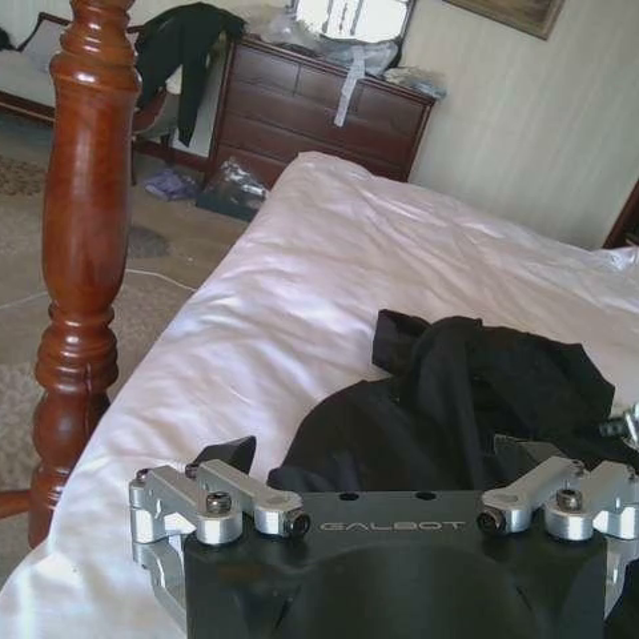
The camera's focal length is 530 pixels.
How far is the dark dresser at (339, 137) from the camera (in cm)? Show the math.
True span ≈ 113.7 cm
Edges: (220, 98), (413, 162)
Span in pixels = √((413 - 220)² + (162 - 98)²) = 203 px
Depth = focal length · true span / span in pixels = 530 · 113.7 / 203 = 296.9 cm
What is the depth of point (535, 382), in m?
0.526
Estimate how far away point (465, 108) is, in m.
3.353
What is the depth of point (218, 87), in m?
2.995
